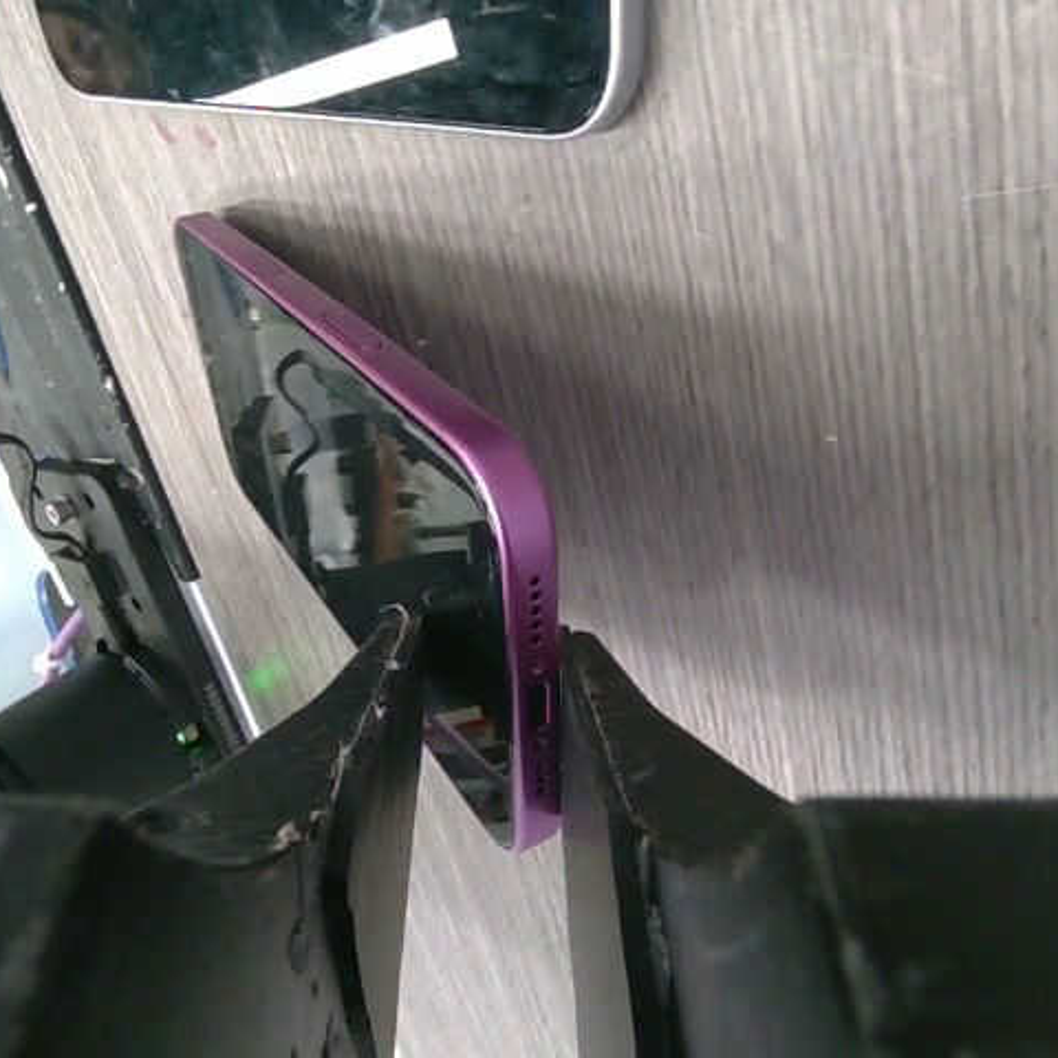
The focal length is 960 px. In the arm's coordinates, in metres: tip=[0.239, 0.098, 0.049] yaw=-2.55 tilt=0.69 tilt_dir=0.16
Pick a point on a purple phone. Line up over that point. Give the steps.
Purple phone: at (389, 479)
Going straight down, the gripper lands at: (630, 516)
Error right in the picture ≈ -0.017 m
Error up in the picture ≈ 0.023 m
Picture right, in the arm's axes = (cos(yaw), sin(yaw)) = (cos(-2.55), sin(-2.55)) = (-0.830, -0.558)
Picture up, in the arm's axes = (-sin(yaw), cos(yaw)) = (0.558, -0.830)
Move = error right × picture right + error up × picture up = -0.017 × (-0.830, -0.558) + 0.023 × (0.558, -0.830) = (0.027, -0.010) m
Goal = tip + move = (0.239, 0.098) + (0.027, -0.010) = (0.266, 0.088) m
Distance to move = √(0.027² + (-0.010)²) = 0.029 m
Already lined up (within 0.02 m)? 0.029 ≥ 0.02, so no
